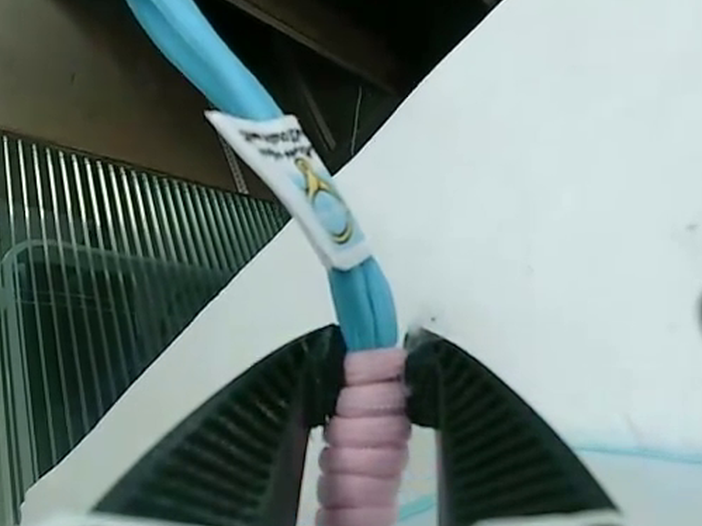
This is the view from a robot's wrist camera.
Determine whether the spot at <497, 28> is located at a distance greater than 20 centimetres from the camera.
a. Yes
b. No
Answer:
a
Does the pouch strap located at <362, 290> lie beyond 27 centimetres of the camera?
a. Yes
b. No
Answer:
b
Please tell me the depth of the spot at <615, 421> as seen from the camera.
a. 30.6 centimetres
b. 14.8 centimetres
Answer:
a
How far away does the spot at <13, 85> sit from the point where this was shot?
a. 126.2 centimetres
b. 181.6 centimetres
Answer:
a
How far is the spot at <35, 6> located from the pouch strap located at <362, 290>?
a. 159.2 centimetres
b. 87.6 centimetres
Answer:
a
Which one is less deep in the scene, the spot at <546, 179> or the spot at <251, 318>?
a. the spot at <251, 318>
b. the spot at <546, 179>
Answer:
b
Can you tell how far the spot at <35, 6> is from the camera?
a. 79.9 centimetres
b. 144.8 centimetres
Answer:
b
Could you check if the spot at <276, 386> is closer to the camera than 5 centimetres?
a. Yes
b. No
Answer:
b
